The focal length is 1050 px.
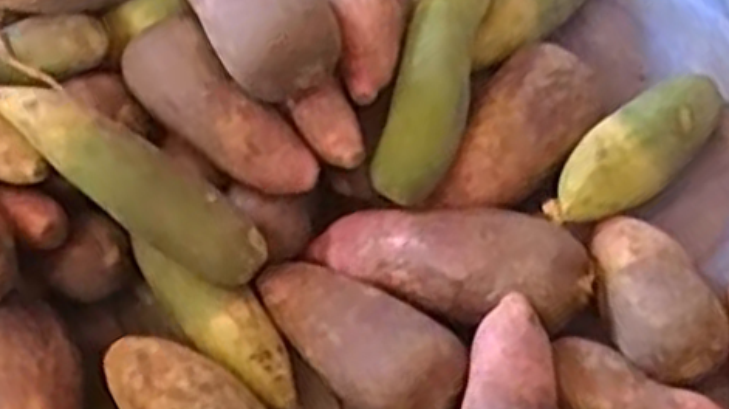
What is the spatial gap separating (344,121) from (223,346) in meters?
0.177

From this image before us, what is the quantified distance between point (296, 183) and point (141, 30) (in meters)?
0.164

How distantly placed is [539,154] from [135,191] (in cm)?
28.8

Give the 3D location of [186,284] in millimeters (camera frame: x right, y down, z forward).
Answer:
(-124, 55, 740)

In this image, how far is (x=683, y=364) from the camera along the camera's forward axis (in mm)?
673

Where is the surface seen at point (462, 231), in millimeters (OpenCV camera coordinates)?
(68, 19, 729)

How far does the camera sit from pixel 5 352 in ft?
2.349

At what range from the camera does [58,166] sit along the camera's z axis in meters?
0.706

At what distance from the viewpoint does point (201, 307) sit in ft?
2.409

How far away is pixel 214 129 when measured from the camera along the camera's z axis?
72.9cm

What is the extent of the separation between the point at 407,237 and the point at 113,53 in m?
0.249

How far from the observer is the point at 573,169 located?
75.4 centimetres

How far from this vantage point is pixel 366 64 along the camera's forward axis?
761 millimetres

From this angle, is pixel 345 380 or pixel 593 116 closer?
pixel 345 380

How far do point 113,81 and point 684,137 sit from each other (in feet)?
1.361

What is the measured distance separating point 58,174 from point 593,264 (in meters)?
0.371

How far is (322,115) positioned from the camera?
0.744 m

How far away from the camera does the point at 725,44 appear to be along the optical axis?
0.860 metres

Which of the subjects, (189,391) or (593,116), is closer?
(189,391)

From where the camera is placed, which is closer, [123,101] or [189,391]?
[189,391]

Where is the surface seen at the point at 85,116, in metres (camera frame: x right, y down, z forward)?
(-0.183, -0.058, 0.701)
